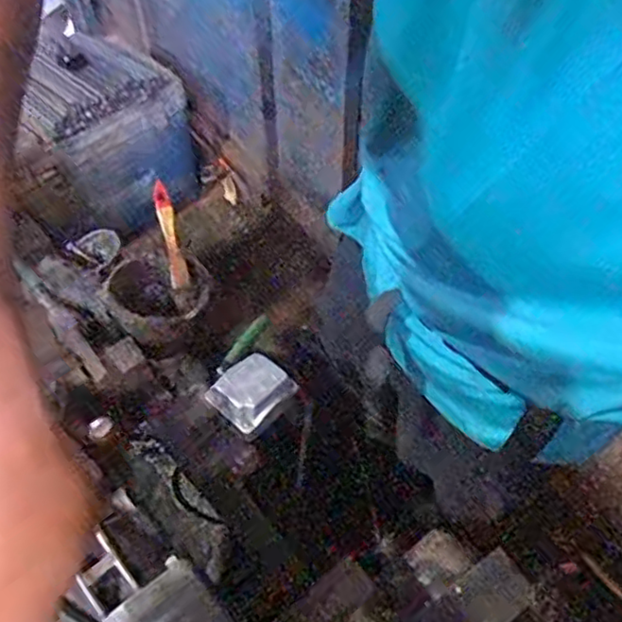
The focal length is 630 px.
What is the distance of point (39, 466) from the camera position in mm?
205

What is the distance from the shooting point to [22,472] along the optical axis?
203 mm

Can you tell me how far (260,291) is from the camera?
834mm

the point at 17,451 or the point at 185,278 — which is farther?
the point at 185,278

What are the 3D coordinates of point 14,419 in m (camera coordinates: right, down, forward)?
(-0.094, 0.034, 0.200)

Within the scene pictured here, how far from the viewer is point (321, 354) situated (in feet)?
2.909

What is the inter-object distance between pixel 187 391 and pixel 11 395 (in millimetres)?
595

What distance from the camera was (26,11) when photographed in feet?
1.497

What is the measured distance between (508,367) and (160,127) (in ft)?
4.399

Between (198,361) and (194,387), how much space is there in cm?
3.2

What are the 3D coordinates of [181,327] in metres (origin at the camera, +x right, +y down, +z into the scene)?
(-0.160, 0.020, 0.778)

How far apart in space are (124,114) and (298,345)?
869 mm

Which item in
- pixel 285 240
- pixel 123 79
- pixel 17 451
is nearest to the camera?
pixel 17 451

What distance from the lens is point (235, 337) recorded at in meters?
0.814

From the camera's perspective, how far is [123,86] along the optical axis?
1392 millimetres

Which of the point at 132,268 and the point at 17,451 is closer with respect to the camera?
the point at 17,451

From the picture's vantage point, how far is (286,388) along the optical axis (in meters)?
0.717

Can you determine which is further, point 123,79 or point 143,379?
point 123,79

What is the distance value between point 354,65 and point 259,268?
0.475 m

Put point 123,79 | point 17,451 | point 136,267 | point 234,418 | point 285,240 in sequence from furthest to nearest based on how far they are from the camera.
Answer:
1. point 123,79
2. point 285,240
3. point 136,267
4. point 234,418
5. point 17,451

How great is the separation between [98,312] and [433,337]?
427 millimetres

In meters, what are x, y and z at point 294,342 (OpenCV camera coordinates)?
(-0.022, 0.043, 0.855)

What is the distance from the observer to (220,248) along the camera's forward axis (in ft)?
2.760
